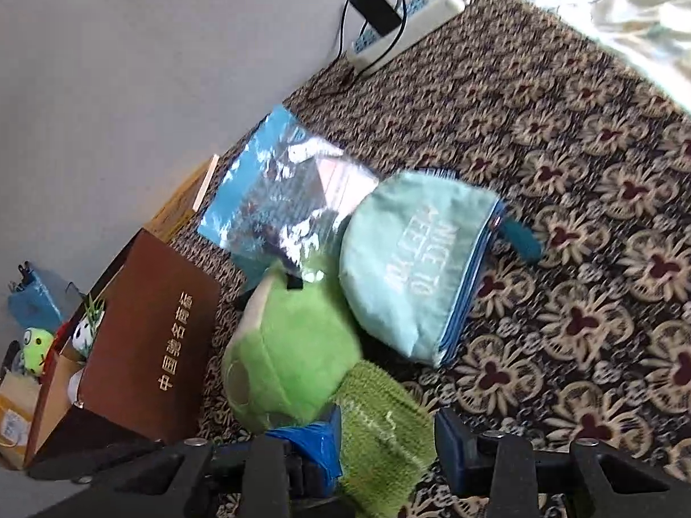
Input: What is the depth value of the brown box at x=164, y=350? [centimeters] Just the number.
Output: 33.8
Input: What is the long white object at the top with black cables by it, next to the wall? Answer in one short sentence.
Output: It is a power strip.
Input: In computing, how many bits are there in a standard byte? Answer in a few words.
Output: Eight bits
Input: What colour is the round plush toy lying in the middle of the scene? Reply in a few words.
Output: Light green
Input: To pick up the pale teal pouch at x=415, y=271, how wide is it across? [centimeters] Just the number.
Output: 7.4
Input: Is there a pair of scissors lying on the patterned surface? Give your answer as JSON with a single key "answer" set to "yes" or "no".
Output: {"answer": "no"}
